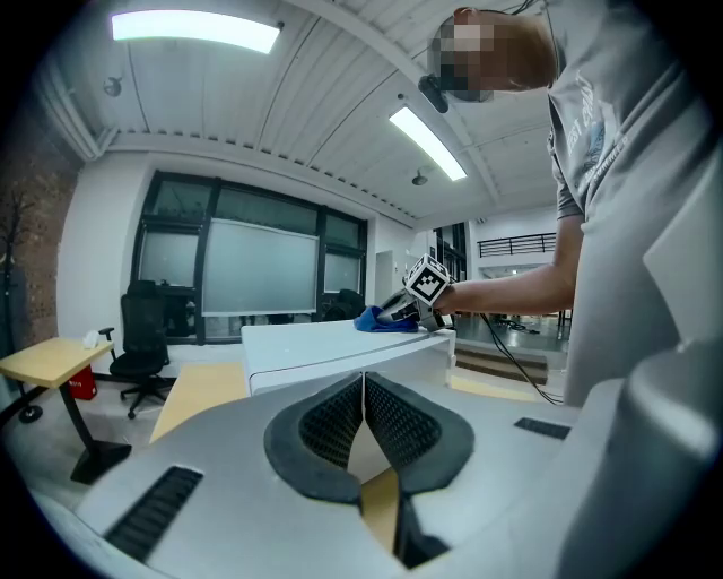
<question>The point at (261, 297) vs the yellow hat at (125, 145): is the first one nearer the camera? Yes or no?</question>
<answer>I can't spot any yellow hat.</answer>
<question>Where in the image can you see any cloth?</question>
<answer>(375, 325)</answer>
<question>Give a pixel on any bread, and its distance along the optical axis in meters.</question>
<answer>I don't see the bread anywhere in the frame.</answer>
